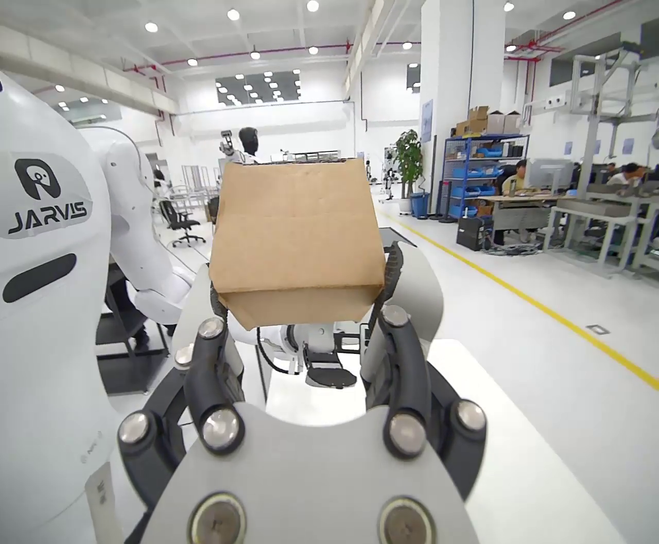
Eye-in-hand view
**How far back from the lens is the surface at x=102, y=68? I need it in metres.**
4.331 metres

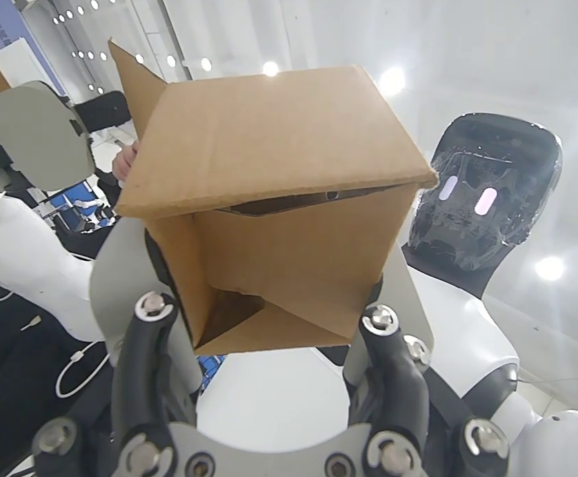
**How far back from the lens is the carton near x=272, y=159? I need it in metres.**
0.084 metres

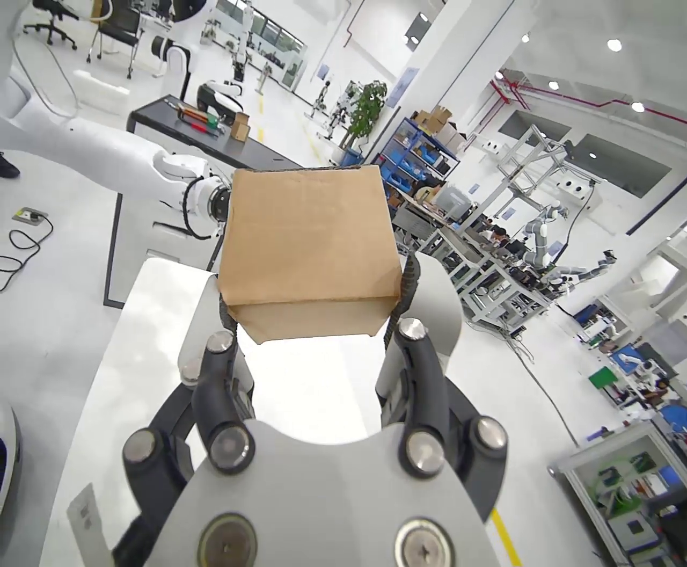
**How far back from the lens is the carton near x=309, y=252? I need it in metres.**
0.114 metres

